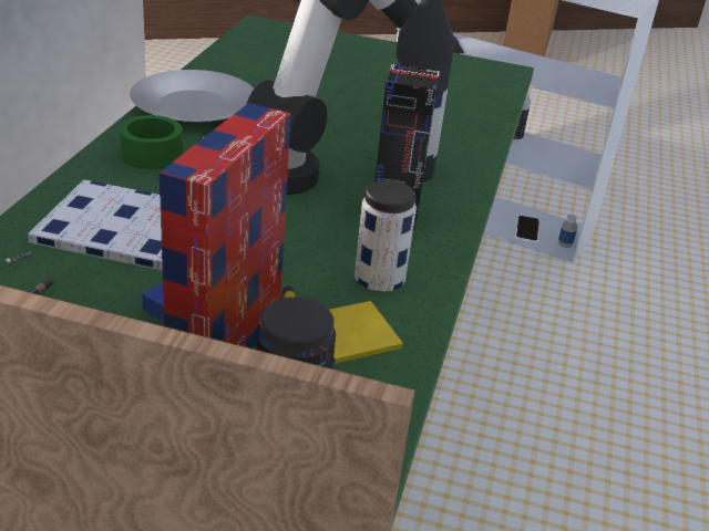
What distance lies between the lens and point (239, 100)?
167.3cm

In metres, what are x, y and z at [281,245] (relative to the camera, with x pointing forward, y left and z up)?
(1.100, 0.088, 0.025)

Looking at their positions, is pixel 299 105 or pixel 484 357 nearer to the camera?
pixel 299 105

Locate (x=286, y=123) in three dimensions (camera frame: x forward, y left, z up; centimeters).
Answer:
(100.4, 7.5, 15.7)

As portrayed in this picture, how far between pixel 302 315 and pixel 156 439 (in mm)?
228

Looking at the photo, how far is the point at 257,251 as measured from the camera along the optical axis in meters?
1.03

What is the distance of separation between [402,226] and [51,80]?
101.7cm

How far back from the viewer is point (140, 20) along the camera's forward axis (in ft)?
7.10

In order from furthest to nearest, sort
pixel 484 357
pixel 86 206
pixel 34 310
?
pixel 484 357 > pixel 86 206 > pixel 34 310

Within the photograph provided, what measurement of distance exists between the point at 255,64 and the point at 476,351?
0.99m

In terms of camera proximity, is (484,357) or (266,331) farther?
(484,357)

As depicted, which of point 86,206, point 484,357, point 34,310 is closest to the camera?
point 34,310

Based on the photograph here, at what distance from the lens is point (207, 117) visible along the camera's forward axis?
1.61 metres

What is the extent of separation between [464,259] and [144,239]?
17.87 inches

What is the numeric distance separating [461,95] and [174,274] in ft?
3.36

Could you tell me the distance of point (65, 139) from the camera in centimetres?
195.6

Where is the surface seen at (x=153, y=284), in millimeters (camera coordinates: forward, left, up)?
(1193, 264, -25)

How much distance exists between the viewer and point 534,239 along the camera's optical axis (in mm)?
2872

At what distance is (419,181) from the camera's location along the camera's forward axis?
131.9 cm

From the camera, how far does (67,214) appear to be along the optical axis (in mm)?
1290

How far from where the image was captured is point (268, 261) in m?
1.07

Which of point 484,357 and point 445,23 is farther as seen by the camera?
point 484,357

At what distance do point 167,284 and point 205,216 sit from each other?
0.11 meters
